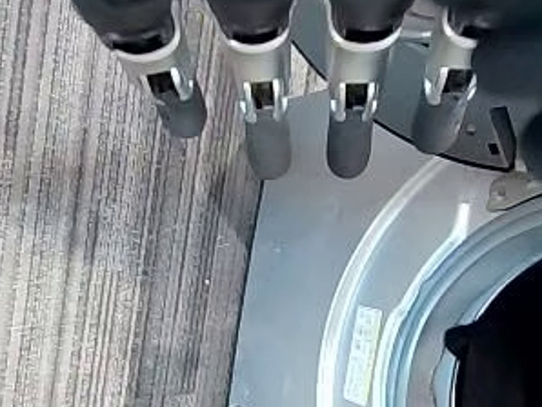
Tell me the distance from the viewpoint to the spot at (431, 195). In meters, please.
0.475 m

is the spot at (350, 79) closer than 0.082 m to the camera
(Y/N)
N

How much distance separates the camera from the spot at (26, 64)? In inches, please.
22.5 in

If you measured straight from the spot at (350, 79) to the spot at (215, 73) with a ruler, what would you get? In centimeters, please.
53.3 cm

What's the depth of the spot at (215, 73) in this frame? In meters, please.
0.664 m

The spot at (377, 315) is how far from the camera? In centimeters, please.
49.8 cm

